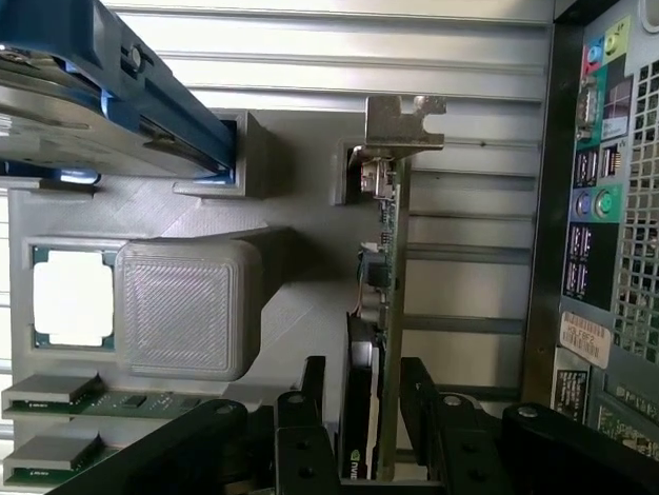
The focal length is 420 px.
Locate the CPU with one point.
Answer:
(72, 297)

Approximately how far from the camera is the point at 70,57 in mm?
72

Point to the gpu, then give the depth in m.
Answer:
(385, 279), 0.150 m

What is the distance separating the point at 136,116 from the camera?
0.10 m

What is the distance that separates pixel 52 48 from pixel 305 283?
0.17 m

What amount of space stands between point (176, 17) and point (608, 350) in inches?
10.48

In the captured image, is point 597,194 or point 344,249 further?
point 344,249

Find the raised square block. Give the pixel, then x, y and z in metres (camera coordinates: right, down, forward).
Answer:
(181, 307), at (-0.029, 0.012, 0.082)

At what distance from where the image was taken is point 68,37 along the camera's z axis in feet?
0.23

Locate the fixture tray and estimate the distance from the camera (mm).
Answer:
[298,205], 222 mm

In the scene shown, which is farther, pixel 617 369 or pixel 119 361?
pixel 617 369

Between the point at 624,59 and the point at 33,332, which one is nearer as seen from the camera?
the point at 624,59

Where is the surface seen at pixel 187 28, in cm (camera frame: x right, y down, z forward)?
(-7.7, -11.8, 22.4)

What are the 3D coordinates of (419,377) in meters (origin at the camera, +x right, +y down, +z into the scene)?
(0.028, 0.041, 0.130)

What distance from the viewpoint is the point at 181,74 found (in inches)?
8.86

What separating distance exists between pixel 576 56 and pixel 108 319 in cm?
26.8

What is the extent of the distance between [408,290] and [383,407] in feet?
0.30

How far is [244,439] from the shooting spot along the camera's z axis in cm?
9.6

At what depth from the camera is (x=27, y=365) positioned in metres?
0.23

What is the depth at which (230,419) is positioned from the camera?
95 millimetres

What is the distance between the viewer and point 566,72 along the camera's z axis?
0.658 ft
